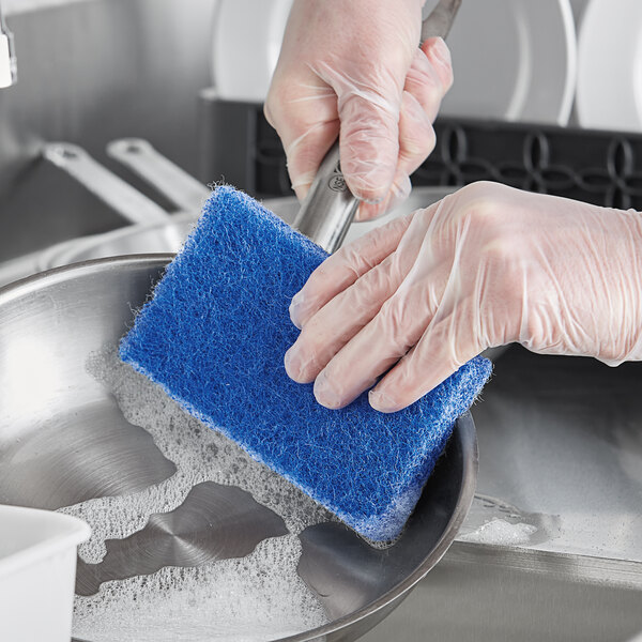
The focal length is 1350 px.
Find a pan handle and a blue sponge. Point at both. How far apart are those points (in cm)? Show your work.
Pan handle: pixel (104, 183), depth ~ 84.4 cm
Blue sponge: pixel (251, 385), depth ~ 59.2 cm
Difference in the image plane ~ 15.6 cm
Depth difference = 84.4 - 59.2 = 25.2 cm
Distance = sqrt(difference in the image plane**2 + depth difference**2) = sqrt(15.6**2 + 25.2**2) = 29.6 cm
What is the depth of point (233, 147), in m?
0.897
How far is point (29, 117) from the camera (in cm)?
87.3
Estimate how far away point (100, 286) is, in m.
0.627
